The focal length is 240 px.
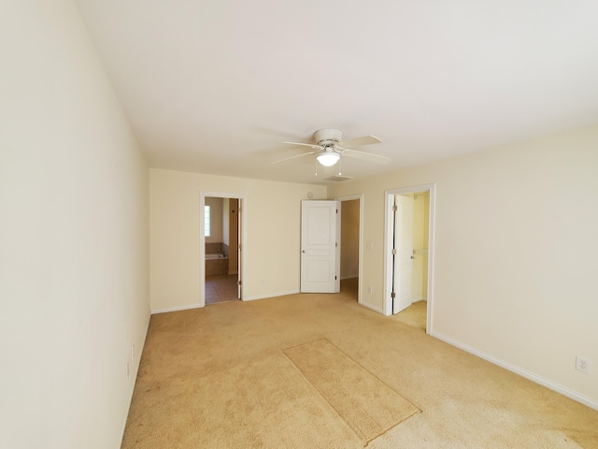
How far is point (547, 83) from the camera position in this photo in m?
1.45

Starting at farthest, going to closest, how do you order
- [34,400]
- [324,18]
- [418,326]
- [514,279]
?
[418,326] > [514,279] > [324,18] > [34,400]

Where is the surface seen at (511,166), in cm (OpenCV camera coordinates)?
(223, -61, 251)

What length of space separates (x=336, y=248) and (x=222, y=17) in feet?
14.5

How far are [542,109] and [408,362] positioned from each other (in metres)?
2.58

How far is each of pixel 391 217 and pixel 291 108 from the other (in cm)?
273

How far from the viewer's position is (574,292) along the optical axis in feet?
7.00

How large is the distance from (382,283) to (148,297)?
12.0ft

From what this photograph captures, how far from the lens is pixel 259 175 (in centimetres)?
421

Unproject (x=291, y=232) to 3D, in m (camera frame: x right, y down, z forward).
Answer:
(-0.15, 0.17, 5.03)

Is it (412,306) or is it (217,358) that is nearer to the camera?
(217,358)

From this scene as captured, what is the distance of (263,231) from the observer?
4703mm

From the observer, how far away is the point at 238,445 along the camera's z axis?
64.1 inches

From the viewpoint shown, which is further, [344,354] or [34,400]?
[344,354]

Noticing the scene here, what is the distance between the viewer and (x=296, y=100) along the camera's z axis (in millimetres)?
1655

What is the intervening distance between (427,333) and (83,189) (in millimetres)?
3895

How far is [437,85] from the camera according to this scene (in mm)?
1471

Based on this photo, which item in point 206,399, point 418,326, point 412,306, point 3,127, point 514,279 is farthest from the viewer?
point 412,306

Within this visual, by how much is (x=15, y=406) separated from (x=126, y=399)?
5.60 feet

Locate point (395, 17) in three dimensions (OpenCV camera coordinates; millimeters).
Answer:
(405, -867, 1001)

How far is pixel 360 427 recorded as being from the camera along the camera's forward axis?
5.84 feet

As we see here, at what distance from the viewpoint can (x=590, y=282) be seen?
2.06 metres
